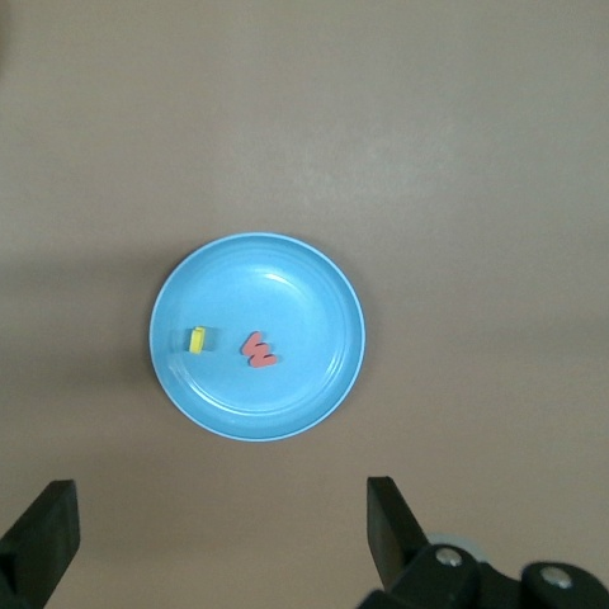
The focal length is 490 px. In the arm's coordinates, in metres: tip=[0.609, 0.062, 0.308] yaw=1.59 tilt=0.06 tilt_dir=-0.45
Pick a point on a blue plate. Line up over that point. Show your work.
Blue plate: pixel (269, 284)
Going straight down, the gripper lands at: (250, 315)
Gap right in the picture ~ 0.020 m
Gap up in the picture ~ 0.029 m
Picture right, in the arm's axes = (cos(yaw), sin(yaw)) = (cos(1.59), sin(1.59)) = (-0.019, 1.000)
Picture up, in the arm's axes = (-sin(yaw), cos(yaw)) = (-1.000, -0.019)
Move = gap right * picture right + gap up * picture up = 0.020 * (-0.019, 1.000) + 0.029 * (-1.000, -0.019) = (-0.029, 0.019) m
New position = tip + move = (0.609, 0.062) + (-0.029, 0.019) = (0.580, 0.081) m
Length of the move = sqrt((-0.029)**2 + 0.019**2) = 0.035 m
Lined up to begin with (within 0.02 m)? 0.035 >= 0.02, so no
